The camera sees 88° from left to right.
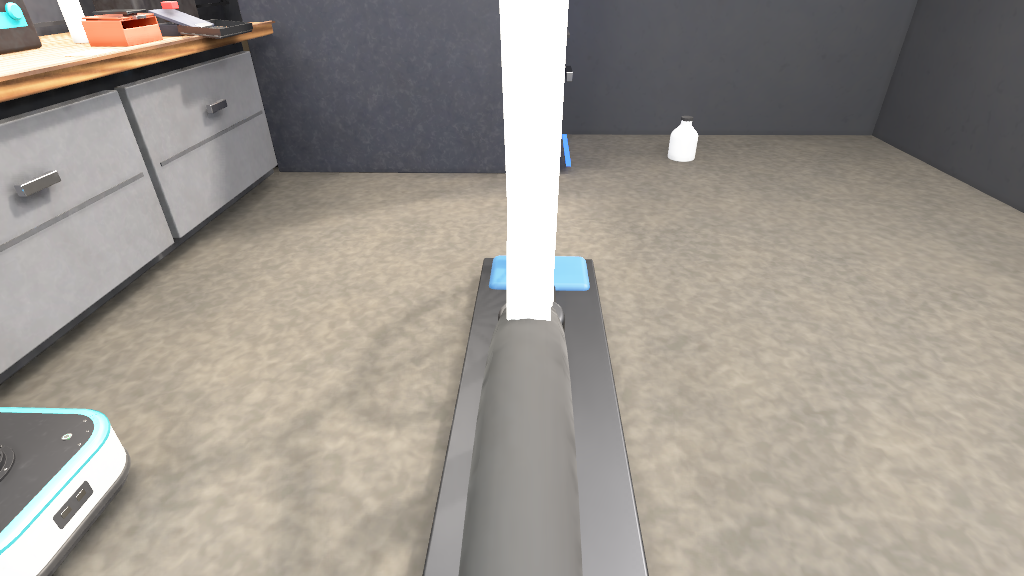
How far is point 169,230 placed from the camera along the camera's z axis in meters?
2.28

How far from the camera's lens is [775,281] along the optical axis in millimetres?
2245

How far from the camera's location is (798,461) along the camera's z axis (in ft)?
4.70

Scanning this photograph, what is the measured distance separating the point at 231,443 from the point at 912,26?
477.2 centimetres

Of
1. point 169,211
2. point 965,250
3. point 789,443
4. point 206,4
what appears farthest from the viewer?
point 206,4

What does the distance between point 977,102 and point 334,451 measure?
3964 millimetres

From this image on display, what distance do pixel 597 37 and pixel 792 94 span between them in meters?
1.54

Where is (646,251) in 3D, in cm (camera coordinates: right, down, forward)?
(63.2, -17.1, 249.1)

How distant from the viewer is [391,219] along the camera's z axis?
9.302 feet

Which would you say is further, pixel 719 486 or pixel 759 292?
pixel 759 292

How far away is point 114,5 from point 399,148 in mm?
1514

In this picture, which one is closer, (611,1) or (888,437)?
(888,437)

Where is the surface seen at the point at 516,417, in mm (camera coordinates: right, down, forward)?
(3, 83, 342)

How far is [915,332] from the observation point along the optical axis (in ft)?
6.32

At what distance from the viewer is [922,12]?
3600 mm

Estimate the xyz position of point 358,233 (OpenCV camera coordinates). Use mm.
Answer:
(-778, -276, 2690)

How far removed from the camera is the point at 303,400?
65.09 inches

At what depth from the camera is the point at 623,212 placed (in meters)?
2.89

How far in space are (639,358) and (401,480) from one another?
0.88 m

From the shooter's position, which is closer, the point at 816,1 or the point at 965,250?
the point at 965,250

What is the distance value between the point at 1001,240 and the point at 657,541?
2.54 metres

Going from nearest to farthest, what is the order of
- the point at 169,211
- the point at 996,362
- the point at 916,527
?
1. the point at 916,527
2. the point at 996,362
3. the point at 169,211

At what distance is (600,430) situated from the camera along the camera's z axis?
4.687 feet
